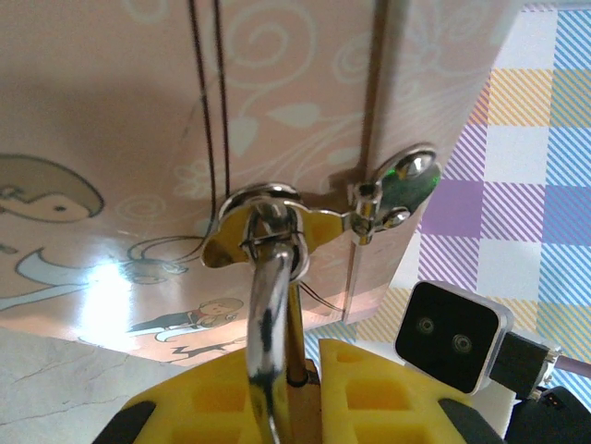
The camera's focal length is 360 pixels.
Prompt: Tell me the distance between the point at [569, 82] and the point at [492, 393]. Answer in inches. Format: JSON
Response: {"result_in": 22.9}

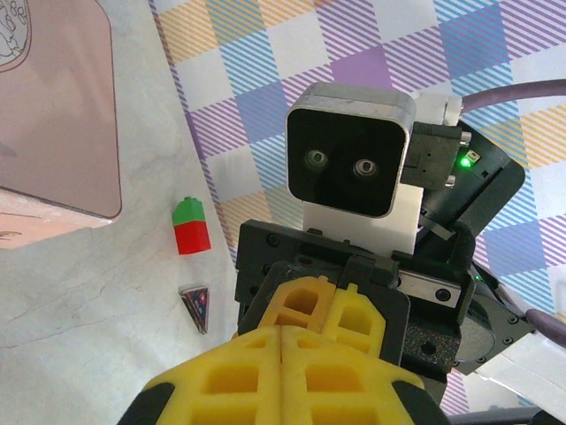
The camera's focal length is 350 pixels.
Prompt: Tell me the distance between the point at [470, 310] and the point at [302, 364]. Answer in inches. Format: JSON
Response: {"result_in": 7.5}

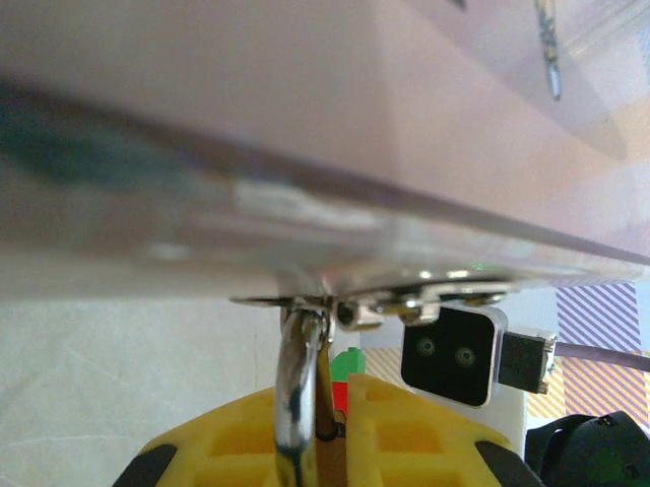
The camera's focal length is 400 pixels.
Prompt: Tell me the distance between the point at [573, 299] and the point at [59, 457]. Answer in inches. Format: JSON
Response: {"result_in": 22.3}

